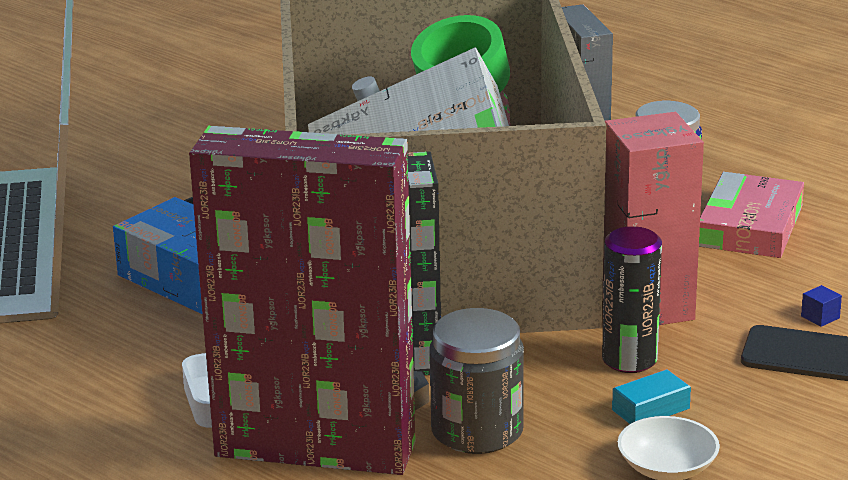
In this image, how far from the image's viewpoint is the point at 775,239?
6.901 ft

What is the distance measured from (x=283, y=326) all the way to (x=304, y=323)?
0.064 ft

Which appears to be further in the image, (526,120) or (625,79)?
(625,79)

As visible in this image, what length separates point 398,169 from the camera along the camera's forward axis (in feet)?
5.424

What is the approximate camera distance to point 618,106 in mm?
2463

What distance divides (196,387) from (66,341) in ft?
0.550

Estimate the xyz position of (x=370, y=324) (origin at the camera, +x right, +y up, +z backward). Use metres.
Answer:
(-0.045, -0.072, -1.707)

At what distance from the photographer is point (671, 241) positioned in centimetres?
195.3

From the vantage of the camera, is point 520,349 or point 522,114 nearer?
point 520,349

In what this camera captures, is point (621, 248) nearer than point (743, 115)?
Yes

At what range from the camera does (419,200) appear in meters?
1.832

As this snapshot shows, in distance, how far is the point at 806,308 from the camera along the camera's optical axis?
1.994m

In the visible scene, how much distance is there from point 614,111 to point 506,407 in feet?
2.466

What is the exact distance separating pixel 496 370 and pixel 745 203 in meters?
0.513

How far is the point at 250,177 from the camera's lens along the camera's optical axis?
5.459 feet

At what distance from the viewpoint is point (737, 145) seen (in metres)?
2.358

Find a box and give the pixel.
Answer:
(751,214)

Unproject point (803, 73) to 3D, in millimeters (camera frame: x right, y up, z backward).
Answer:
(478, 210, -2541)
